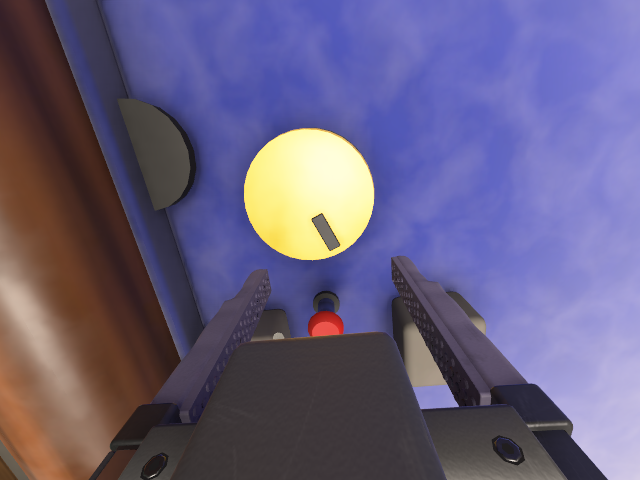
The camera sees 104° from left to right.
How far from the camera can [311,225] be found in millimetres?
195

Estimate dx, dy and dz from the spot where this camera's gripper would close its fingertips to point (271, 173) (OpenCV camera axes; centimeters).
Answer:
(-4.2, -7.2, 1.7)

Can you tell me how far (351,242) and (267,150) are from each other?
94 millimetres

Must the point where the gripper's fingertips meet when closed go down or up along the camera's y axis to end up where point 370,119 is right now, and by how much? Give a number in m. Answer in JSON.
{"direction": "up", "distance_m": 0.125}

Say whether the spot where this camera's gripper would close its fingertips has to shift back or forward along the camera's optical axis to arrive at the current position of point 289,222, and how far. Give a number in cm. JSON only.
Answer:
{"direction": "forward", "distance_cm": 2.8}

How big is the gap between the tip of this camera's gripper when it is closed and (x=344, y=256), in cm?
8.6

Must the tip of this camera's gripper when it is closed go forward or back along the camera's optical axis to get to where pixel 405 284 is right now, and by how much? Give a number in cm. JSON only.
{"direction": "back", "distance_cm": 3.6}

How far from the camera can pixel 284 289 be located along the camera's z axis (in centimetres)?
26.5

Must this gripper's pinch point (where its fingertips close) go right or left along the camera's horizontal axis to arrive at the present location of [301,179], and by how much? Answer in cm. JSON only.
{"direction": "left", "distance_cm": 2.0}

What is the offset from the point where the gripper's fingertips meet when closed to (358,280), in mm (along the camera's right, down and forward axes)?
(33, 19, 92)

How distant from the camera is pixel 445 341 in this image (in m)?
0.09

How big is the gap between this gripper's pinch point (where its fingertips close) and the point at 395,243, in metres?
0.10

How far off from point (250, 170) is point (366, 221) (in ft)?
0.32

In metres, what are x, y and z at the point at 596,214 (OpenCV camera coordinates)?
(0.253, -0.023, 0.230)

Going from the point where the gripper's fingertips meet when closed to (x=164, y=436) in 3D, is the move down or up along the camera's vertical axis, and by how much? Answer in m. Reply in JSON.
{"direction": "down", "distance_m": 0.020}

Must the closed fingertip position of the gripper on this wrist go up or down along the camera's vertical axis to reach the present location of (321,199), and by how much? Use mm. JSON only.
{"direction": "up", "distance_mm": 53}

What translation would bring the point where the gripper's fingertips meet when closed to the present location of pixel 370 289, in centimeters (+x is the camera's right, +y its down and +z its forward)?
(4.6, 2.9, 9.4)

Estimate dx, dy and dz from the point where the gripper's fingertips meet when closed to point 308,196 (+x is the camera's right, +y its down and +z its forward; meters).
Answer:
(-0.015, -0.055, 0.021)

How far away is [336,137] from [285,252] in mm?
96

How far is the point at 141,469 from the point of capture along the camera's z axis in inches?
1.95
